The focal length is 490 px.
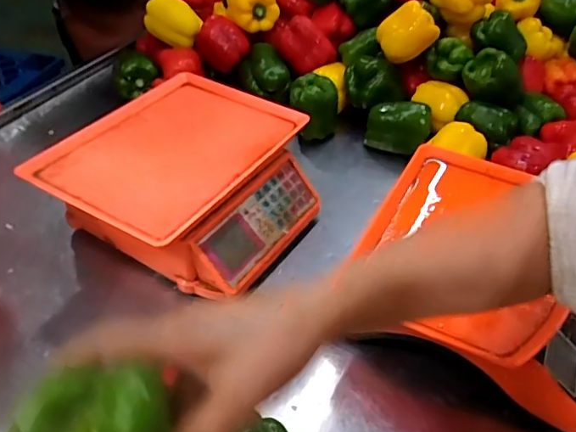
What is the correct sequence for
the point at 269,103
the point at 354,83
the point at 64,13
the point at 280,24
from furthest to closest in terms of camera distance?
the point at 64,13, the point at 280,24, the point at 354,83, the point at 269,103

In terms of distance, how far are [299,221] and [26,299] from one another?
1.168 ft

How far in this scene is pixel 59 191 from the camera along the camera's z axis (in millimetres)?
596

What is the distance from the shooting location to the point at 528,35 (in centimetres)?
85.6

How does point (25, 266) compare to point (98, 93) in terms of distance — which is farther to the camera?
point (98, 93)

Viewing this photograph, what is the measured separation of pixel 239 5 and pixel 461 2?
39.1 centimetres

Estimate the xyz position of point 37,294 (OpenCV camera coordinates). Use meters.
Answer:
(-0.312, 0.099, 0.655)

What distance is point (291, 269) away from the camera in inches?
26.18

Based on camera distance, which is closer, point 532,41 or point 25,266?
point 25,266

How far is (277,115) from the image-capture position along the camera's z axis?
0.706m

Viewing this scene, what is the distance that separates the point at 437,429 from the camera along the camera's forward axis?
50.3 cm

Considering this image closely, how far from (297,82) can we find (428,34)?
0.780ft

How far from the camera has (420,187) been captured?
0.612 m

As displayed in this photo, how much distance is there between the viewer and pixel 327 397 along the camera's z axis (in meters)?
0.524

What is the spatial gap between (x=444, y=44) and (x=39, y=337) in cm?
73.9

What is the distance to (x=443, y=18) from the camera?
884 mm

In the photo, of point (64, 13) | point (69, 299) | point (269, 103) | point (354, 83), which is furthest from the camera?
point (64, 13)

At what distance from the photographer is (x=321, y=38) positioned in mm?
859

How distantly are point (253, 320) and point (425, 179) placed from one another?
0.411m

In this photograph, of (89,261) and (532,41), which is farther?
(532,41)

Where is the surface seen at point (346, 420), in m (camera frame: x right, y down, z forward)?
(0.063, 0.216, 0.509)

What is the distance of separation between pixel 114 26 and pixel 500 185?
0.869m

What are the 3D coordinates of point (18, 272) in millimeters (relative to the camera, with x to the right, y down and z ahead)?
(-351, 74, 688)
